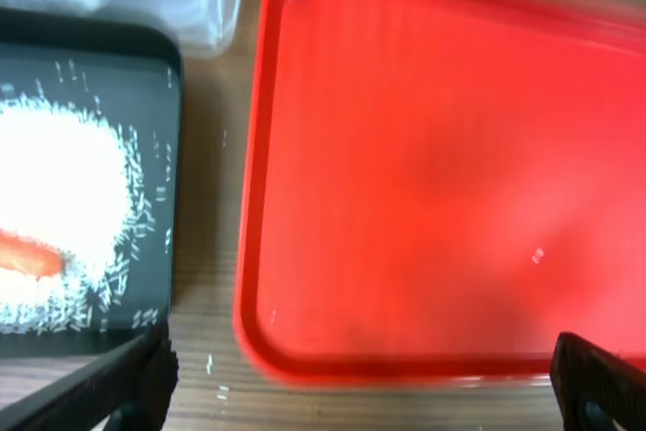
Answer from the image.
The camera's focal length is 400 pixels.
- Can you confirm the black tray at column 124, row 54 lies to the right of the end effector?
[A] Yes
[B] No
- B
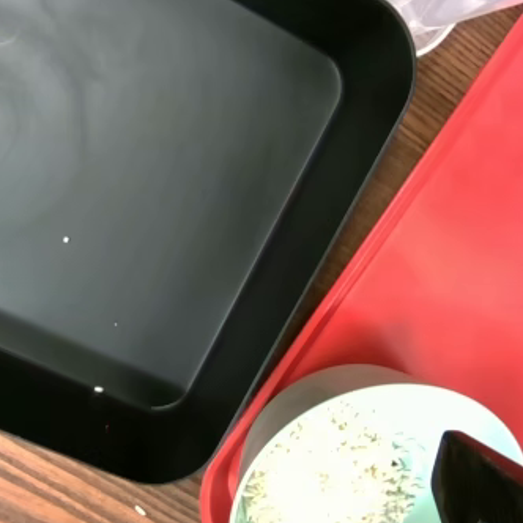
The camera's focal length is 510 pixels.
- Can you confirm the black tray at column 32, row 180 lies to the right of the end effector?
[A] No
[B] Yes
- A
